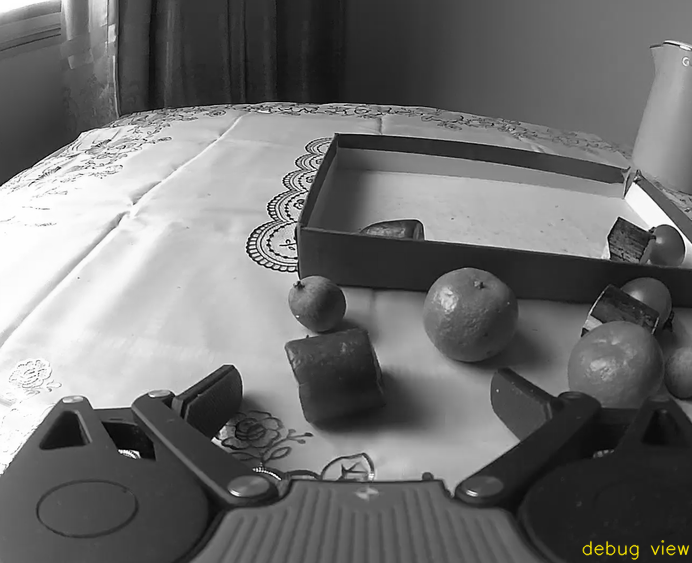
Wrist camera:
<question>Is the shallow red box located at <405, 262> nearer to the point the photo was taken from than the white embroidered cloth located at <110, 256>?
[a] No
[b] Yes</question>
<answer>[b] Yes</answer>
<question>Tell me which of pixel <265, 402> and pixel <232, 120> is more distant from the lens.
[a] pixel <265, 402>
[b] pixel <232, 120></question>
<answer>[b] pixel <232, 120></answer>
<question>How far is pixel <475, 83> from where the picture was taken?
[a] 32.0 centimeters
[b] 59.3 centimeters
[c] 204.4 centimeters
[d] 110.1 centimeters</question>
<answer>[d] 110.1 centimeters</answer>
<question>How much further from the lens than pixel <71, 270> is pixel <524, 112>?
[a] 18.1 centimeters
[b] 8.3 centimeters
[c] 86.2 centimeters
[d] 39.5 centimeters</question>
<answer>[c] 86.2 centimeters</answer>
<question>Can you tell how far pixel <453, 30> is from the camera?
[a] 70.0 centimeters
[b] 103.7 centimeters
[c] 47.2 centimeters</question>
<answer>[b] 103.7 centimeters</answer>
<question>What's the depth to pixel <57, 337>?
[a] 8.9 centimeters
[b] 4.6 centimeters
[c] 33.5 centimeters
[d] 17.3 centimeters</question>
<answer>[d] 17.3 centimeters</answer>
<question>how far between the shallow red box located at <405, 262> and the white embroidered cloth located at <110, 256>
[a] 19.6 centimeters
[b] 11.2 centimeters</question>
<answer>[a] 19.6 centimeters</answer>
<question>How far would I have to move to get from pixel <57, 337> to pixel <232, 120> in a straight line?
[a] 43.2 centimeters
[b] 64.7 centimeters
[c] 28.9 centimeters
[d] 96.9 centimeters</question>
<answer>[a] 43.2 centimeters</answer>
